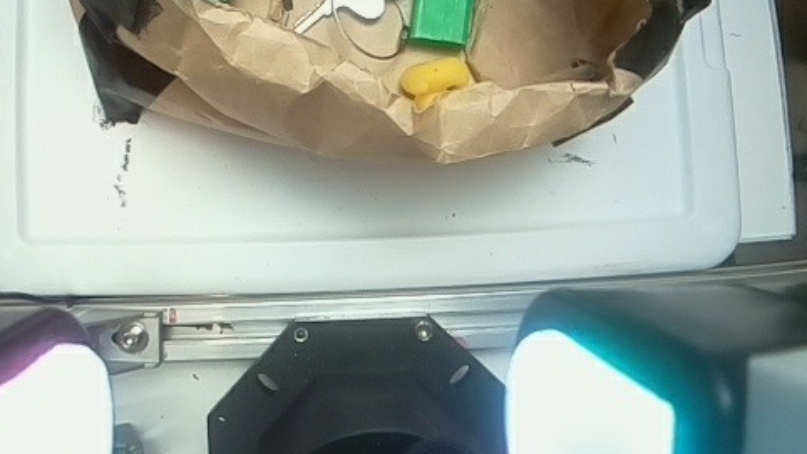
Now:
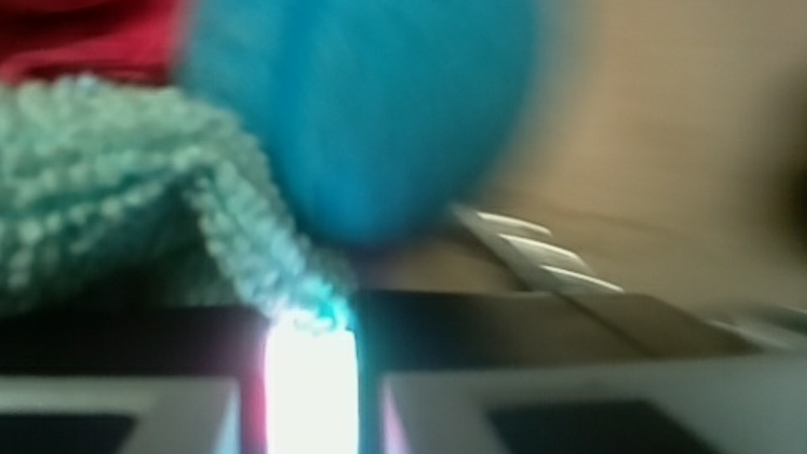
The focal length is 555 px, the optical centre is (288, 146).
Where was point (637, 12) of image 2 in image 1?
out of view
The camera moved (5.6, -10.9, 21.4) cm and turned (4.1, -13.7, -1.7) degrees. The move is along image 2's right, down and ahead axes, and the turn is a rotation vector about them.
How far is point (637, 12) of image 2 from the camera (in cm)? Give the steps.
Same point in image 1: out of view, so can't triangulate
Depth by eye: about 8.0 cm
